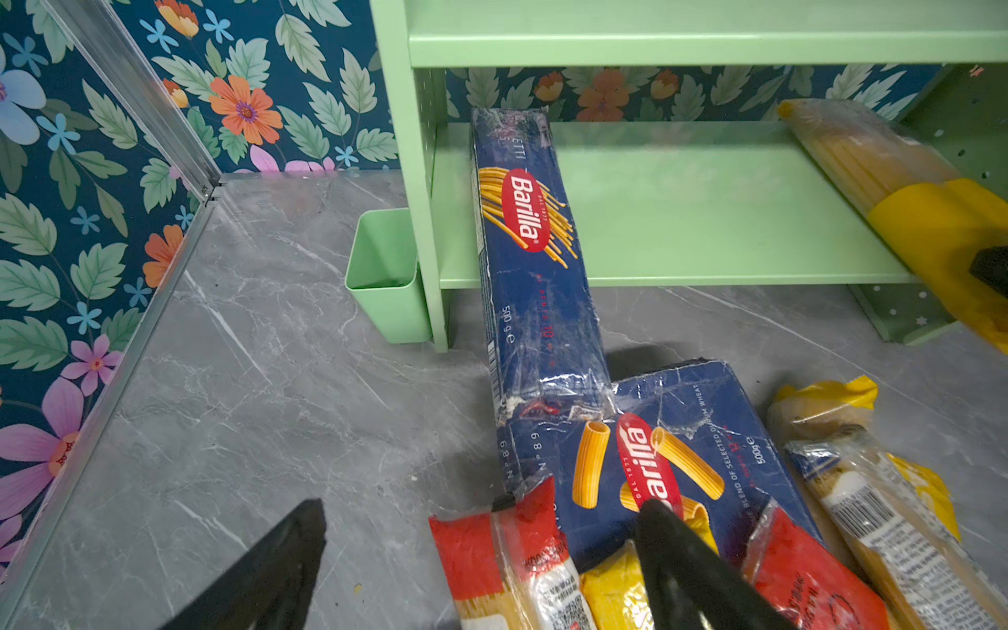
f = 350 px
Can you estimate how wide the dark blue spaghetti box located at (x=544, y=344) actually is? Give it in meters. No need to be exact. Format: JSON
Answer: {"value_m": 0.07}
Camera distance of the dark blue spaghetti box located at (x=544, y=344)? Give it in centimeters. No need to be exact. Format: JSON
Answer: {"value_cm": 20}
